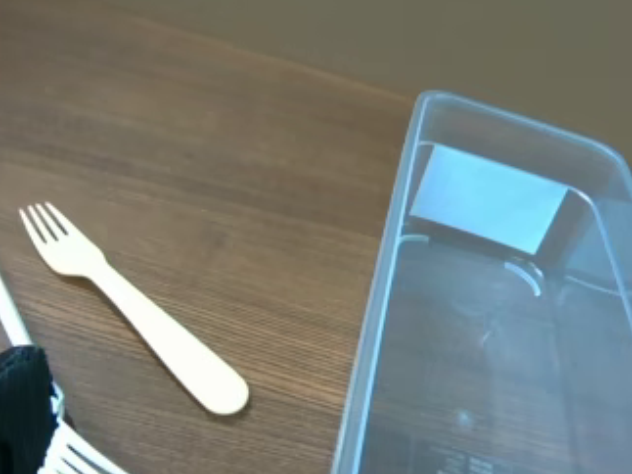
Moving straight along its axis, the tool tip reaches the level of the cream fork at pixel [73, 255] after 20 centimetres.
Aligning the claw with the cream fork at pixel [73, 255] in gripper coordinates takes 15 centimetres left and 12 centimetres down.
